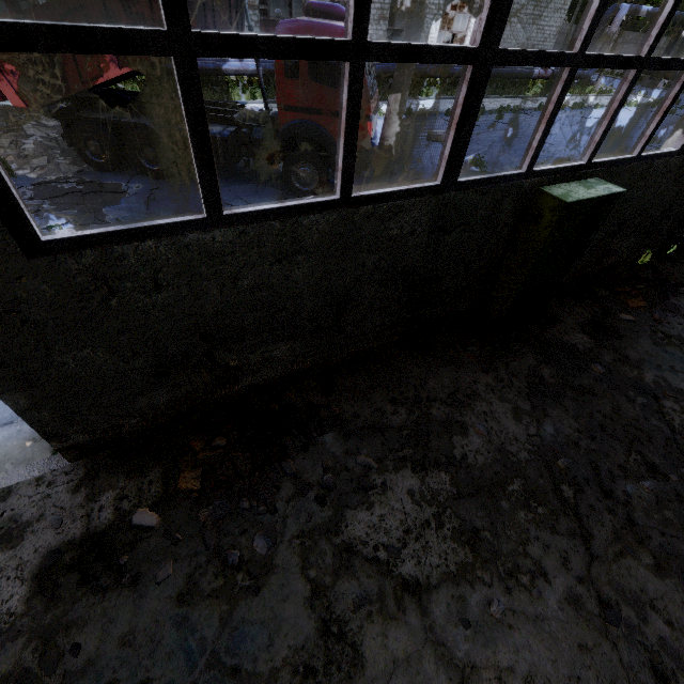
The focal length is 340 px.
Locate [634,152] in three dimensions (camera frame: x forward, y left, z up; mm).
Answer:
(5434, -4644, 3014)

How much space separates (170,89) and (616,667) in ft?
78.0

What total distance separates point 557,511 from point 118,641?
4.74 meters

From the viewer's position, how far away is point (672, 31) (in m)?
37.6

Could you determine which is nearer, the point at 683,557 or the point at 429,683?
the point at 429,683

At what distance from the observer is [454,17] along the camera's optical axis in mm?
27625

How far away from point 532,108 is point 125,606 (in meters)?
28.9

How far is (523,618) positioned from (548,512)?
4.00ft

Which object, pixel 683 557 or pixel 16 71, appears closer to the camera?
pixel 683 557

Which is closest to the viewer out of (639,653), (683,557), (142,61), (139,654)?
(139,654)

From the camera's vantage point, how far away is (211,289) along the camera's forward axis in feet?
11.1

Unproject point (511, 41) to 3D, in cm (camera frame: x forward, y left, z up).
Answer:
(2825, -1399, 2485)

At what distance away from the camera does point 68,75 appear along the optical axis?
8133 mm

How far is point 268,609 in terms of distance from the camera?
3252 mm

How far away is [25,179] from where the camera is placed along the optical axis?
932 cm

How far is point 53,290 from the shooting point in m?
2.72

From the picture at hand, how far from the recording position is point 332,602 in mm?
3332

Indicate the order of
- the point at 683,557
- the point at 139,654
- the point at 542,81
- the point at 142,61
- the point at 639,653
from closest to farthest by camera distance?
the point at 139,654 → the point at 639,653 → the point at 683,557 → the point at 142,61 → the point at 542,81

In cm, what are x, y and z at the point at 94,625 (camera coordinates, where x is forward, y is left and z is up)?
(308, 223, -255)

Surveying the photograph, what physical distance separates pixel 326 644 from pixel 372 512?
4.09ft

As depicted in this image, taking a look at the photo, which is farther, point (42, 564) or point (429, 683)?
point (42, 564)

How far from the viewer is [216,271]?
328 centimetres

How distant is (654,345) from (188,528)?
8216mm
